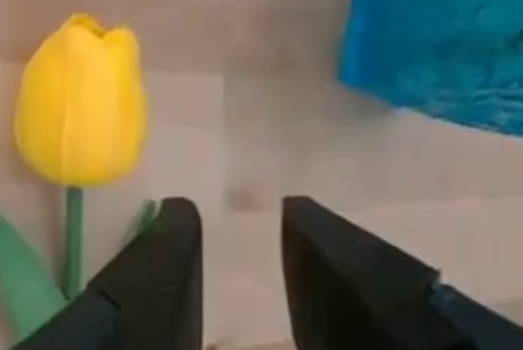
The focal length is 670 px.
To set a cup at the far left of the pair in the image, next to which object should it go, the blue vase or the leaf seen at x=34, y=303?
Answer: the leaf
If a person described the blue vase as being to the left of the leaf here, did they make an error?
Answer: yes
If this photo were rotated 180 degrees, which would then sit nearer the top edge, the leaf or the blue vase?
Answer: the leaf
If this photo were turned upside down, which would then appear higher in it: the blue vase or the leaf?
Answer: the leaf
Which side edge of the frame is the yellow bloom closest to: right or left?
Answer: left
